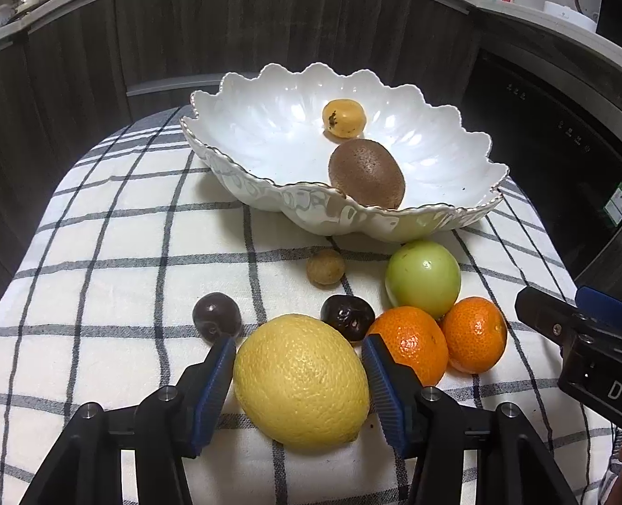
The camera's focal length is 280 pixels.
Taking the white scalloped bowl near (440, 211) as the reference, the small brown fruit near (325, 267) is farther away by 0.034 m.
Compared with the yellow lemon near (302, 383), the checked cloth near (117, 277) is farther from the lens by 0.070 m.
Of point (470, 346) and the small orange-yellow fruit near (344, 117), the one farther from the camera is the small orange-yellow fruit near (344, 117).
